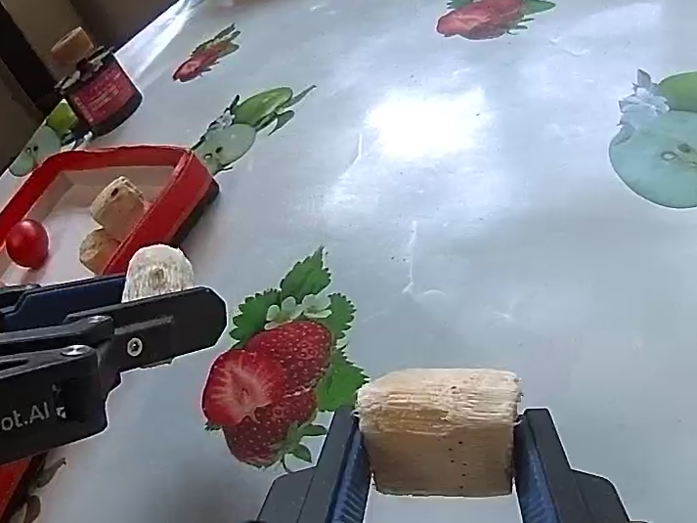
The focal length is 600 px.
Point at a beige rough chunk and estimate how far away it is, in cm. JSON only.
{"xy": [435, 427], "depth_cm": 10.4}
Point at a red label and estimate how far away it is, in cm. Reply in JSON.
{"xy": [109, 88], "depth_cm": 43.5}
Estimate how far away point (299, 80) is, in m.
0.368
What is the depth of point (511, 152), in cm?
25.4
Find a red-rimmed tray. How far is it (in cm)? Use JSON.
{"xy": [175, 181], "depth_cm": 28.2}
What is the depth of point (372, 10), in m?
0.410
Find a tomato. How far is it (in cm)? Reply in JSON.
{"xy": [28, 238], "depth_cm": 32.7}
